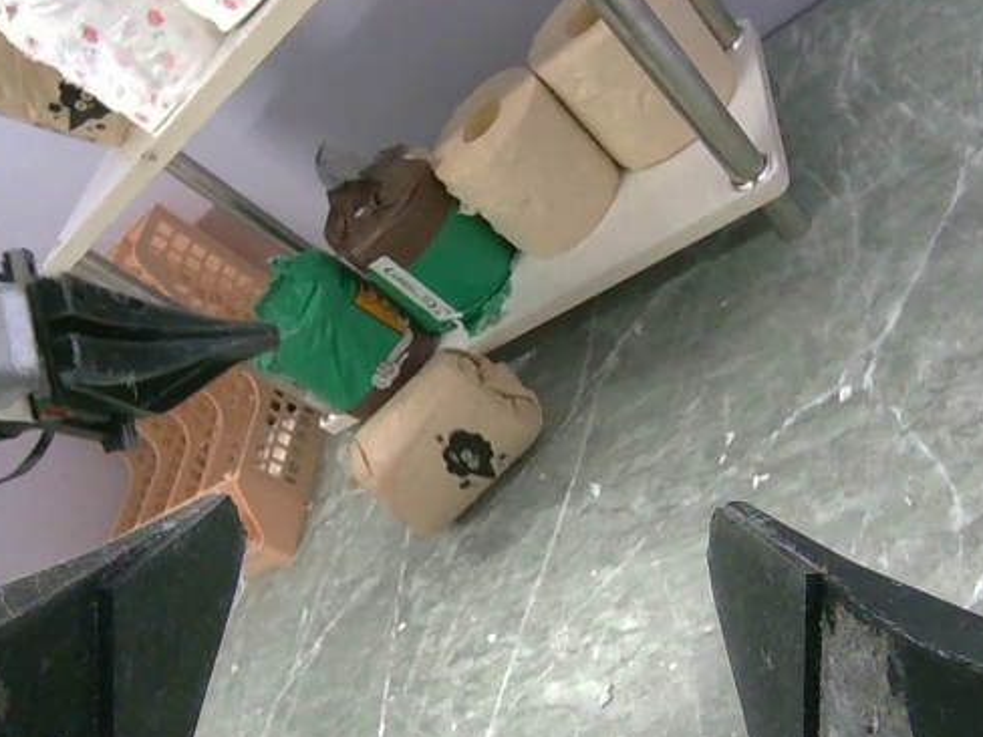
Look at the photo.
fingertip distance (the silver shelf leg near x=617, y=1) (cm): 39
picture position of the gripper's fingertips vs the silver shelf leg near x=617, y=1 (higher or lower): lower
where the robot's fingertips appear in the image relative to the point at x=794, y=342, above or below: below
